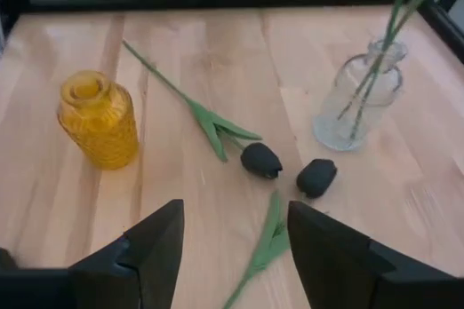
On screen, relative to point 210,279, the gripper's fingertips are higher.
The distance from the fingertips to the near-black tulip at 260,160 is 7.8 inches.
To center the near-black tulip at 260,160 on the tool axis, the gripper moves 1.6 inches to the right and 1.9 inches down.
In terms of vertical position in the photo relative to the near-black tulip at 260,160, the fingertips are further down.
